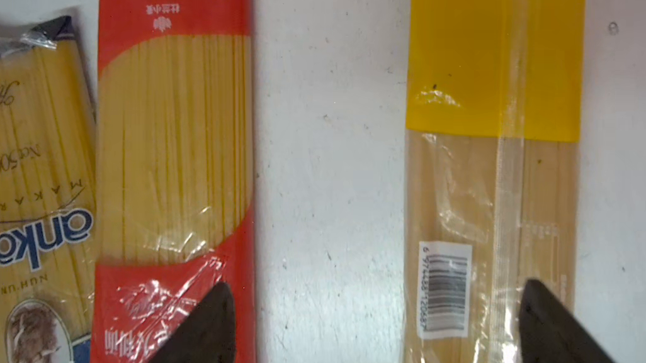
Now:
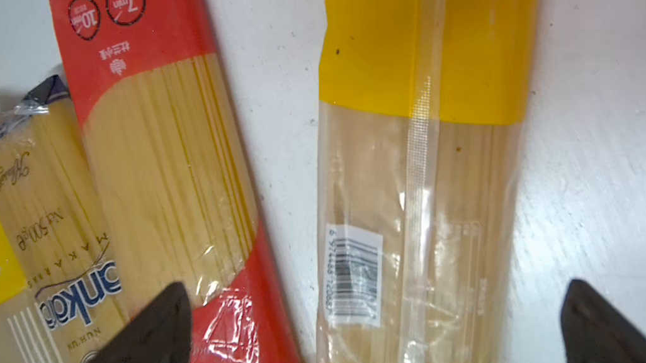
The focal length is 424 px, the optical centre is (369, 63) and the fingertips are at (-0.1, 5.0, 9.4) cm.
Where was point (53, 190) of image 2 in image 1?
[35, 125]
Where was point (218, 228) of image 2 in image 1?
[218, 192]
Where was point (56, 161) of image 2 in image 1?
[46, 97]
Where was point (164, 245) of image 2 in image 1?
[159, 198]
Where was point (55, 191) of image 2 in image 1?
[37, 127]
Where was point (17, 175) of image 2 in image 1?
out of view
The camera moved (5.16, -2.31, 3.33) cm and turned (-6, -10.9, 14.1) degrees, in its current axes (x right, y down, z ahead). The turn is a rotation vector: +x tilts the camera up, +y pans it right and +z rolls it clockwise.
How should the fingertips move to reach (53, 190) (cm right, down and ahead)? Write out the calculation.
Match in image 1: (35, 125)
Lens distortion: small
With the camera's turn undone = (35, 125) rotated by (6, 10.9, -14.1) degrees = (169, 136)
Disparity in x = 169 - 53 = 116 px
Pixels from centre = 169 - 369 = -200 px
Depth = (focal length * move right - pixels from centre * move ahead) / disparity = (424 * 5.16 - (-200) * 3.33) / 116 = (2187.84 - (-666)) / 116 = 2853.84 / 116 = 24.6 cm
Right of the camera ~ -18.3 cm
Down from the camera ~ 6.9 cm
From the fingertips = (right, down, depth) - fingertips = (-18.3, 6.9, 24.6) - (-0.1, 5.0, 9.4) = (-18.2, 1.9, 15.2) cm
Between the fingers? no
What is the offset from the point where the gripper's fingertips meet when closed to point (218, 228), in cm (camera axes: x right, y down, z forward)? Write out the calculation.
Match in image 1: (218, 192)
Lens distortion: small
With the camera's turn undone = (218, 192) rotated by (6, 10.9, -14.1) degrees = (334, 162)
Disparity in x = 334 - 218 = 116 px
Pixels from centre = 334 - 369 = -35 px
Depth = (focal length * move right - pixels from centre * move ahead) / disparity = (424 * 5.16 - (-35) * 3.33) / 116 = (2187.84 - (-116.55)) / 116 = 2304.39 / 116 = 19.9 cm
Right of the camera ~ -7.1 cm
Down from the camera ~ 7.2 cm
From the fingertips = (right, down, depth) - fingertips = (-7.1, 7.2, 19.9) - (-0.1, 5.0, 9.4) = (-7.0, 2.2, 10.5) cm
Between the fingers? no
